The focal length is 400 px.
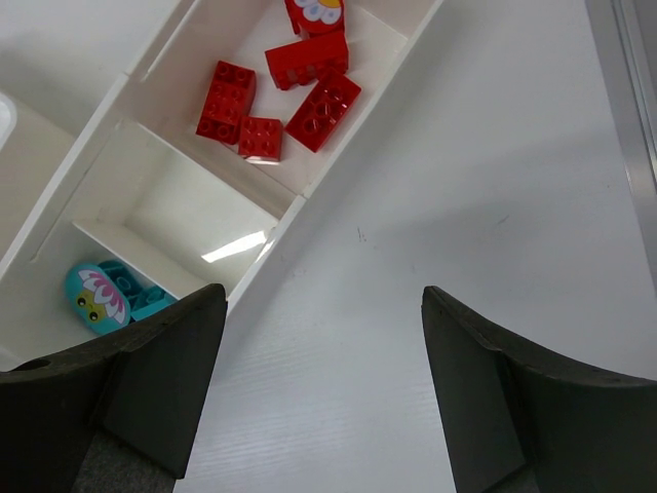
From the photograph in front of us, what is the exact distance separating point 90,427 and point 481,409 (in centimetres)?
7.7

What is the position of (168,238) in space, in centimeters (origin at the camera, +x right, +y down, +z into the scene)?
(-14.6, -0.4, 34.6)

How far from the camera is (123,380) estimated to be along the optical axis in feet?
0.264

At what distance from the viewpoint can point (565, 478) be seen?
61 mm

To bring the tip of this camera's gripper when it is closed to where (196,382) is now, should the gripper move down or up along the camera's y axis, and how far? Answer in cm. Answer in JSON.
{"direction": "down", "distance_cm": 2.3}

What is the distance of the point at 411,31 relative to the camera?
1.076 feet

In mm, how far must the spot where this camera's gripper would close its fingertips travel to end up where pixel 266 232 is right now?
204

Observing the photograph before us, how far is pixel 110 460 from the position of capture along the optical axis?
0.077m

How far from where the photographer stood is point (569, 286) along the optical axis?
34.3 centimetres

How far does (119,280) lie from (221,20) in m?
0.219

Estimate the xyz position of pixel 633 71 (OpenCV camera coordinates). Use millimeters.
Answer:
(255, -148, 343)

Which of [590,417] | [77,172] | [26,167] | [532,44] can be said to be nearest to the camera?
[590,417]

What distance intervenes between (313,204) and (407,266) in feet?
0.313

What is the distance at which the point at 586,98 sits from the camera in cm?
33.9

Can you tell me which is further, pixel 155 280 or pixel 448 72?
pixel 448 72

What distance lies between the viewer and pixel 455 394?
10.8cm

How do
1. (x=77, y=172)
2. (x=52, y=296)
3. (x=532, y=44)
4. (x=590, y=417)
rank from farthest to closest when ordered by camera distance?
(x=532, y=44), (x=52, y=296), (x=77, y=172), (x=590, y=417)

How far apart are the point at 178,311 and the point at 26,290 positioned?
0.247m

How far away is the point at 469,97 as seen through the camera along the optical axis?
0.341m

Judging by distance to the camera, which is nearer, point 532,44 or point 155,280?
point 155,280

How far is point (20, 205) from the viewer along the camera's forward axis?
302 millimetres

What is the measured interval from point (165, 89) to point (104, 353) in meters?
0.258

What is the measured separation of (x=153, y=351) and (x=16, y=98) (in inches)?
14.97

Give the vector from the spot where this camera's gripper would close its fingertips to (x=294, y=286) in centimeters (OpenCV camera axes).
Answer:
(-3.2, 1.7, 19.8)

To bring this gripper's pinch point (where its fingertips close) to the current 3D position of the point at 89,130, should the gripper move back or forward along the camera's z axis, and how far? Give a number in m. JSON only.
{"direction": "forward", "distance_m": 0.104}

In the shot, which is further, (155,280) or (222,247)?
(222,247)

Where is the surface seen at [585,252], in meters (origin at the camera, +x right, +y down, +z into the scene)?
(0.212, 0.007, 0.342)
